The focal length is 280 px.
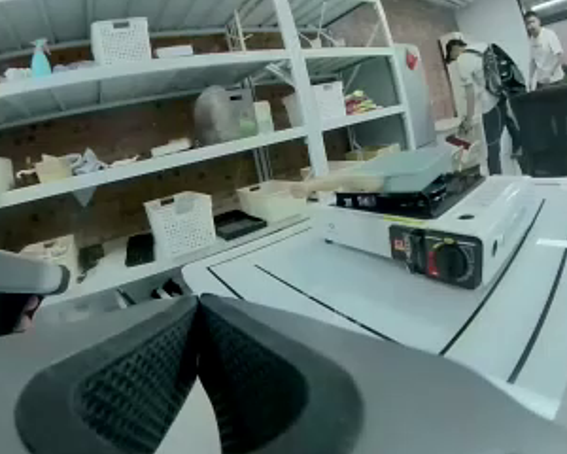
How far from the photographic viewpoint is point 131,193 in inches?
61.21

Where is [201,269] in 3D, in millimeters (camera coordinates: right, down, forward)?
(-162, 91, 575)

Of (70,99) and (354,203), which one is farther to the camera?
(70,99)

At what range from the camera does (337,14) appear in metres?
1.885

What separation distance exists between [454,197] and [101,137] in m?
1.680

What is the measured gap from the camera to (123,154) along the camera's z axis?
147.6 centimetres

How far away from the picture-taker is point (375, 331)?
363 mm

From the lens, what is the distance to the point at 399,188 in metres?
0.452

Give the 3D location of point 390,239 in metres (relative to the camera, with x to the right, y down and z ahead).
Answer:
(0.160, 0.022, 0.447)

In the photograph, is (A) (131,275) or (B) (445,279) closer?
(B) (445,279)

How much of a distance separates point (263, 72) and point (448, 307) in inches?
67.54

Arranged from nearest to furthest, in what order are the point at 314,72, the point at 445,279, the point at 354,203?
the point at 445,279, the point at 354,203, the point at 314,72

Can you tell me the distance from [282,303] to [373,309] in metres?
0.130

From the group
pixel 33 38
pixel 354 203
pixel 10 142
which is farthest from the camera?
pixel 10 142

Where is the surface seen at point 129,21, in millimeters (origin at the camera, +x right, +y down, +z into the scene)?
(-614, -843, 860)

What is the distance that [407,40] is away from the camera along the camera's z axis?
10.616 feet

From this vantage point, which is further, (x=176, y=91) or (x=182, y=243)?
(x=176, y=91)

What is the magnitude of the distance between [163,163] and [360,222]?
2.848 ft

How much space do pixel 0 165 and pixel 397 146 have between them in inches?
90.72

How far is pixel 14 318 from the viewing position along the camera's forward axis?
6.73 inches

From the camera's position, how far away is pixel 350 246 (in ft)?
1.894

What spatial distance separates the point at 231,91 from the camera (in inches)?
48.24

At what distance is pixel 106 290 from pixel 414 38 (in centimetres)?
440.6
